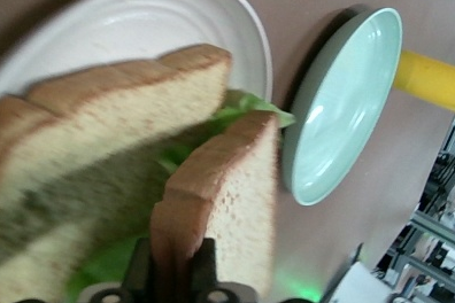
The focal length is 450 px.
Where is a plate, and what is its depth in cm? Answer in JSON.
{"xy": [340, 99], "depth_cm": 45.8}
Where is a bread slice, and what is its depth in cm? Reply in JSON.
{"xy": [62, 179], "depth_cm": 17.8}
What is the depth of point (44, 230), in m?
0.182
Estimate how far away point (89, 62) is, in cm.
19.0
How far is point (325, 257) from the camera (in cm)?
71.5
